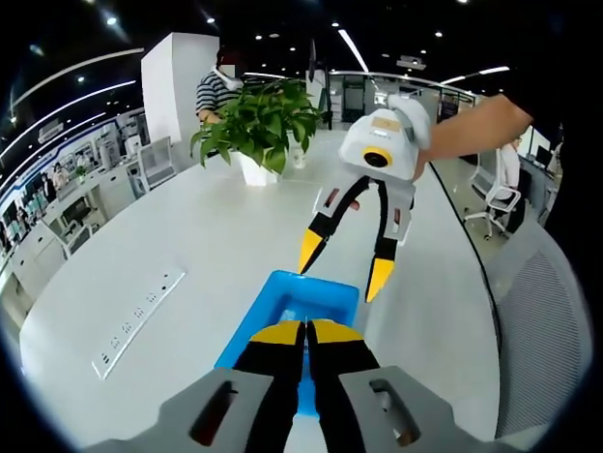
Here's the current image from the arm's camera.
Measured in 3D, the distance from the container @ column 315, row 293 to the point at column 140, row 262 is 41.1 centimeters.
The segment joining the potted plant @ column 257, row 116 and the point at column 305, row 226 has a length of 31.9 centimeters.
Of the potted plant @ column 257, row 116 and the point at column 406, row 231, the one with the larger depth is the potted plant @ column 257, row 116.
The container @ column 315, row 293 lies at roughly 27.2 centimeters from the camera.
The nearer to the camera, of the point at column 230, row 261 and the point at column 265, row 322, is the point at column 265, row 322.
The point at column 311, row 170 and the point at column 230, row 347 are 66.8 centimeters apart.
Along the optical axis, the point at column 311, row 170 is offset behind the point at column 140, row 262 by 38.1 centimeters.
